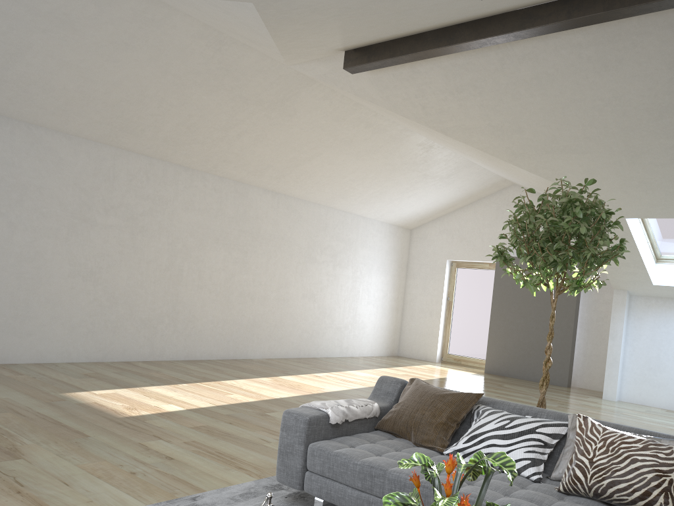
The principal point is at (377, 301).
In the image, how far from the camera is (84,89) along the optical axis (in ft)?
20.7

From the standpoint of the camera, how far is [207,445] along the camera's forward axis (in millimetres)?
4237

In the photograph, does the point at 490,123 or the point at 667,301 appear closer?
the point at 490,123

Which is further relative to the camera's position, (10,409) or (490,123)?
(490,123)

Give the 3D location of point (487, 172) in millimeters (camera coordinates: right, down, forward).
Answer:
(1989, -2323, 10566)

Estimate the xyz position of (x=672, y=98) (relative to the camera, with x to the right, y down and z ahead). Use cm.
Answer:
(262, -180, 519)

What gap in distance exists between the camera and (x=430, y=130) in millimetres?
6983

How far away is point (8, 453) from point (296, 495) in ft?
5.99

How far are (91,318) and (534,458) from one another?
6.42m

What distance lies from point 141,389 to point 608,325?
25.0 feet

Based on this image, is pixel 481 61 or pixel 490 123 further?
pixel 490 123

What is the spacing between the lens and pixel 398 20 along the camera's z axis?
179 inches

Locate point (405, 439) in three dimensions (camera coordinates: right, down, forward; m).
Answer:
(0.16, 0.77, 3.29)

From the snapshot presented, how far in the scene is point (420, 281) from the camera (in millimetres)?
12544

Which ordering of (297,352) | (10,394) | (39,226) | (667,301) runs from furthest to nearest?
(297,352) > (667,301) > (39,226) > (10,394)

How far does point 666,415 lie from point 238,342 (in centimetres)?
640

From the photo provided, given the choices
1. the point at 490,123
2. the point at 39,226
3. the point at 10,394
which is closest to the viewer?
the point at 10,394

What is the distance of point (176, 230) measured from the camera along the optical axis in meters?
8.28

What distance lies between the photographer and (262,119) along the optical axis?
752 cm

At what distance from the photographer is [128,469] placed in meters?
3.53

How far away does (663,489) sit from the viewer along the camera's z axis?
233 cm

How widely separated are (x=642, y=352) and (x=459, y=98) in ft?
16.9

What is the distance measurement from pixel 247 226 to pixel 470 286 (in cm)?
493
